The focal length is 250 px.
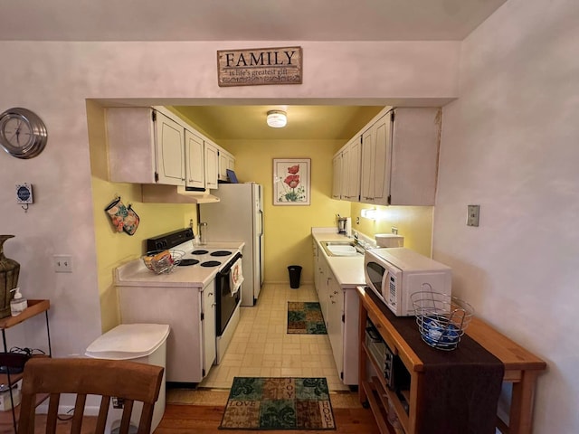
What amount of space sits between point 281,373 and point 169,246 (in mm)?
1617

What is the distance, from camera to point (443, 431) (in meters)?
1.02

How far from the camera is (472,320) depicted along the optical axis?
137 cm

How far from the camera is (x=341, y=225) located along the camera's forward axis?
419 centimetres

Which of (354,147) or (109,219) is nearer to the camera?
(109,219)

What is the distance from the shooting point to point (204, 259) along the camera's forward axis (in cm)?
265

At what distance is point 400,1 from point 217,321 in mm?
2539

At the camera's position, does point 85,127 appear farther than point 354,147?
No

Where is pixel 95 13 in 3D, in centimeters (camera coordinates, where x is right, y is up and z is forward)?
(-101, 106, 130)

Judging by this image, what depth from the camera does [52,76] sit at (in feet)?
5.23

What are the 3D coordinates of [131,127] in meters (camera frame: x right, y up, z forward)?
(-1.12, 0.64, 1.78)

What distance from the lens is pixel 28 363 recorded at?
2.95 ft

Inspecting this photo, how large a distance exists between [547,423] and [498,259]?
67cm

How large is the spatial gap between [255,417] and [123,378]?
124cm

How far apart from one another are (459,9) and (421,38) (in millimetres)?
239

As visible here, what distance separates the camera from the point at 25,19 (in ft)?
4.50

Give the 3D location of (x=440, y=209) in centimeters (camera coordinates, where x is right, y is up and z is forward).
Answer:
(106, 5, 175)

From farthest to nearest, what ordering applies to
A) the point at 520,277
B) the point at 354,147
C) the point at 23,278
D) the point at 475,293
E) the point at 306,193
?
the point at 306,193 > the point at 354,147 > the point at 23,278 > the point at 475,293 > the point at 520,277

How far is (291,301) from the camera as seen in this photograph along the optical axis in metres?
3.67

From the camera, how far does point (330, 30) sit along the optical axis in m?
1.42

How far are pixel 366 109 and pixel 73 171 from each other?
2.64 m

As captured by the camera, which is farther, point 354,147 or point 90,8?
point 354,147

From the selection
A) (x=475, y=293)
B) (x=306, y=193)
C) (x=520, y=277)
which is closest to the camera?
(x=520, y=277)
